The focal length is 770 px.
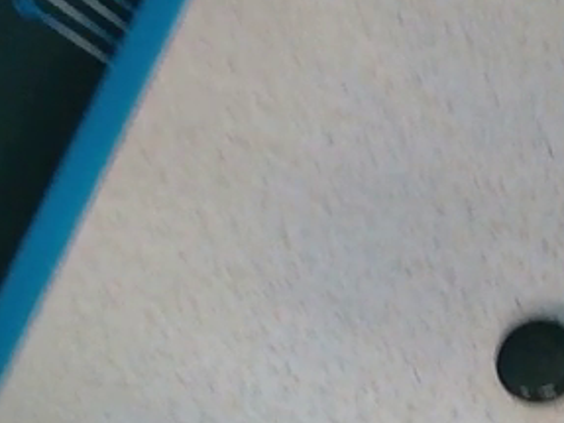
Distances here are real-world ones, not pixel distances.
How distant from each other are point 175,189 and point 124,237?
60 millimetres

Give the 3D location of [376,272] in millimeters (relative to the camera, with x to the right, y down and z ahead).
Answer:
(63, 40, 505)

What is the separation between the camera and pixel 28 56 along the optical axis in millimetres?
720

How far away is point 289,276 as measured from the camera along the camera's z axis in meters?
0.55

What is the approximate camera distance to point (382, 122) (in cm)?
54.8

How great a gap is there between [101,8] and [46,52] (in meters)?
0.07

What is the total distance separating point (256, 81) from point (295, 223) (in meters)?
0.14

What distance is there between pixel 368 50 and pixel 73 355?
1.101 ft

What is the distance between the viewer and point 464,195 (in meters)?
0.49

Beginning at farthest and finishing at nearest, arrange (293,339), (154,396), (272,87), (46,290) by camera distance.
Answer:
(46,290), (272,87), (154,396), (293,339)

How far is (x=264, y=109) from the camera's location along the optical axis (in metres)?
0.62

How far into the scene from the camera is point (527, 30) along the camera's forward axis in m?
0.51

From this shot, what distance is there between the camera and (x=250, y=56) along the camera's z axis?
0.65 m

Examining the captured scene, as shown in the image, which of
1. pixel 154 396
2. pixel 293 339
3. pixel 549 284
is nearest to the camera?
pixel 549 284

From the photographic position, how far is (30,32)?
28.22 inches

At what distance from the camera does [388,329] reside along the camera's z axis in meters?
0.48

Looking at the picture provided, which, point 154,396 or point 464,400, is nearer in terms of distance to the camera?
point 464,400

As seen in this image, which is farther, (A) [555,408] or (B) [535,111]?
(B) [535,111]

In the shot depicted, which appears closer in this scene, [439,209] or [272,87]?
[439,209]

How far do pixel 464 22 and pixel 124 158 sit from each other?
0.32 metres

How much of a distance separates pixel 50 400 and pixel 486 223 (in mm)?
381

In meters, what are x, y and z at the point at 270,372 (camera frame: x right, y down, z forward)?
(-0.007, 0.110, 0.525)

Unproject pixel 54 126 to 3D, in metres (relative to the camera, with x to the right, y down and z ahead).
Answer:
(-0.205, -0.076, 0.753)
